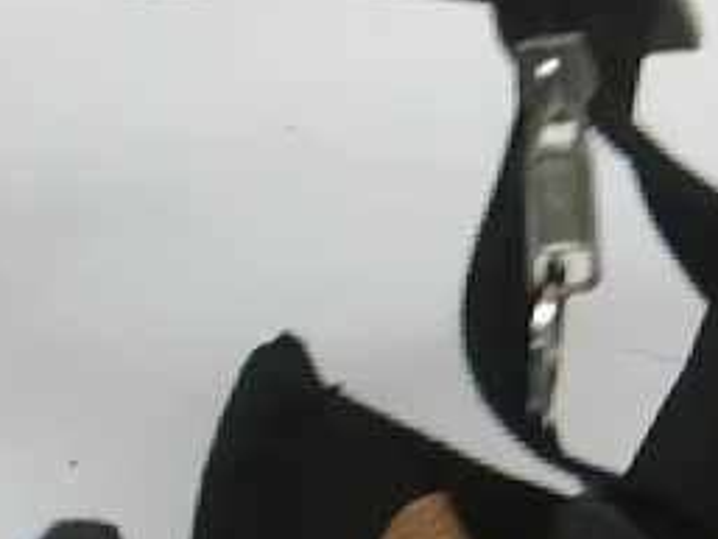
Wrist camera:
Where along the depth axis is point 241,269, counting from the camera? ~0.458m
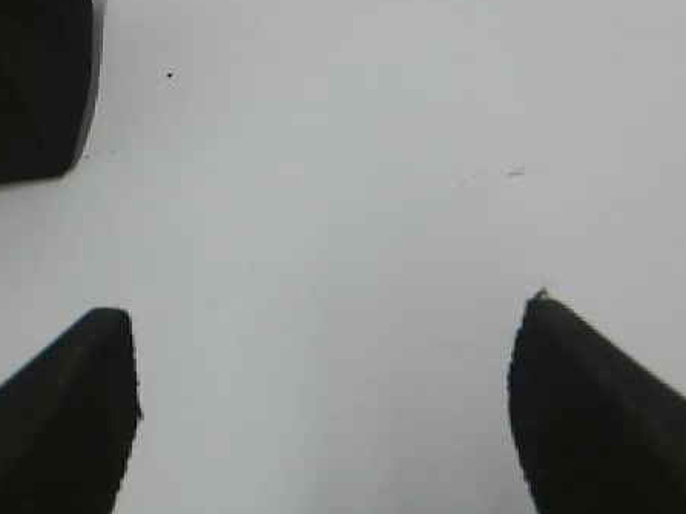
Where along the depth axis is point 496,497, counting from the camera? ~0.318m
